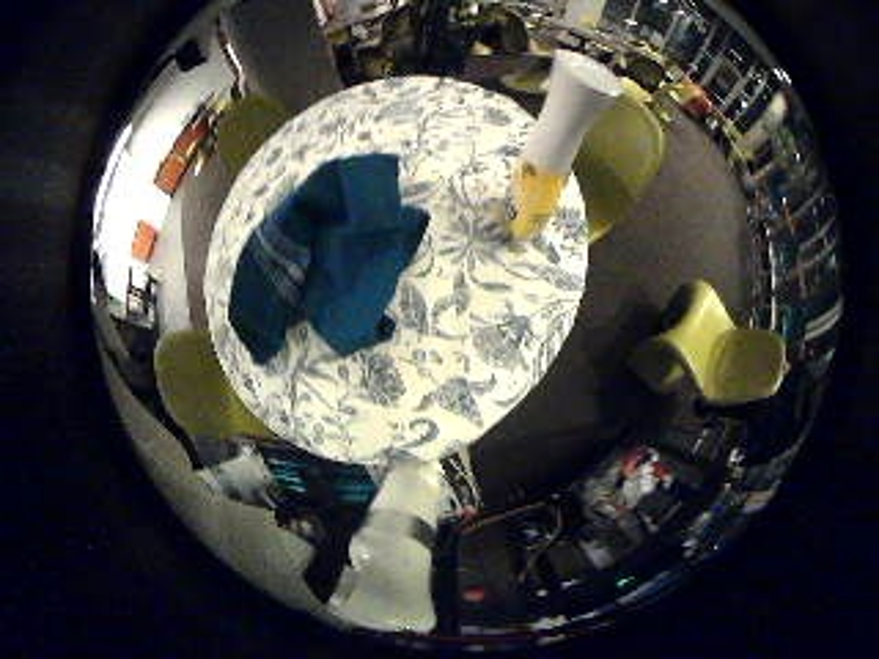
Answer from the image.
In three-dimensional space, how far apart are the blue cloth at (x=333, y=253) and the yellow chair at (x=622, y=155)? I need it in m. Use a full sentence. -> The blue cloth at (x=333, y=253) and the yellow chair at (x=622, y=155) sit about 0.779 m from each other.
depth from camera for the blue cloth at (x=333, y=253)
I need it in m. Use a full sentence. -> From where the picture was taken, the blue cloth at (x=333, y=253) is about 0.229 m away.
